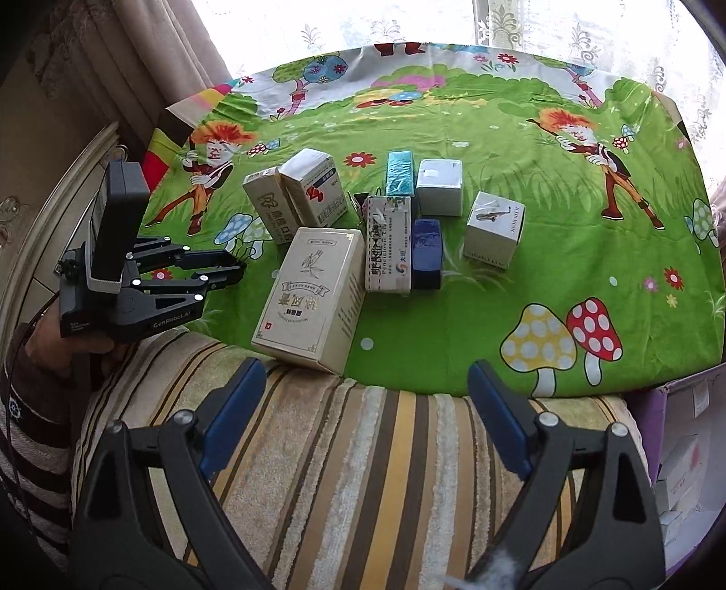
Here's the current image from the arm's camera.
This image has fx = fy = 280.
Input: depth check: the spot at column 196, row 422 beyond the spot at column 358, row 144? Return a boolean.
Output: false
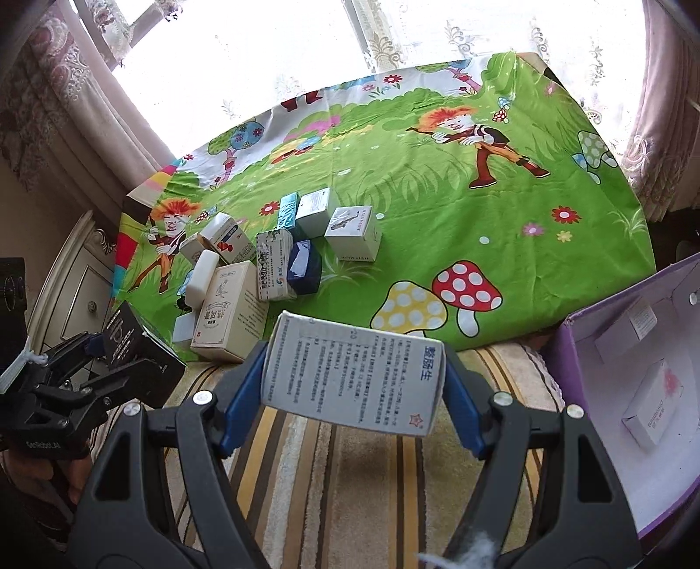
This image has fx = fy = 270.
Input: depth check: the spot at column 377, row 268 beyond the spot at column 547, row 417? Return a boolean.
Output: true
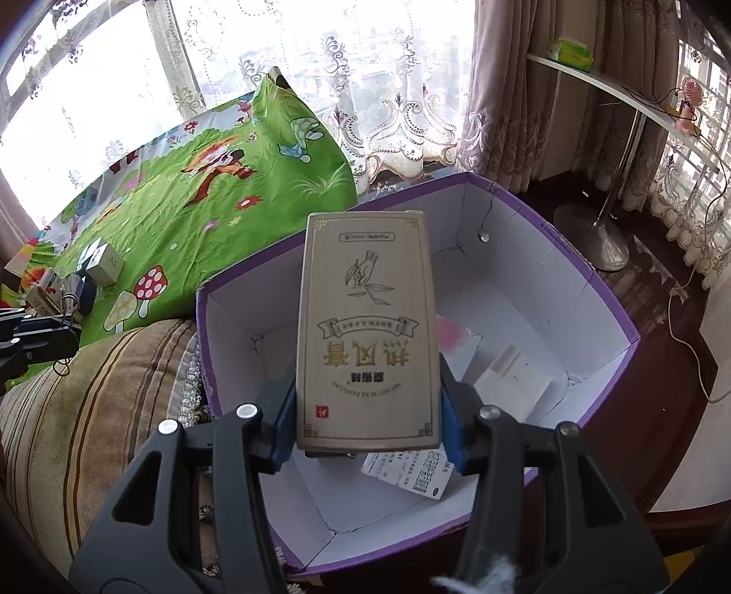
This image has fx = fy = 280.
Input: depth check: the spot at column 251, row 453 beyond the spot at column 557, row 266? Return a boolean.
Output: false
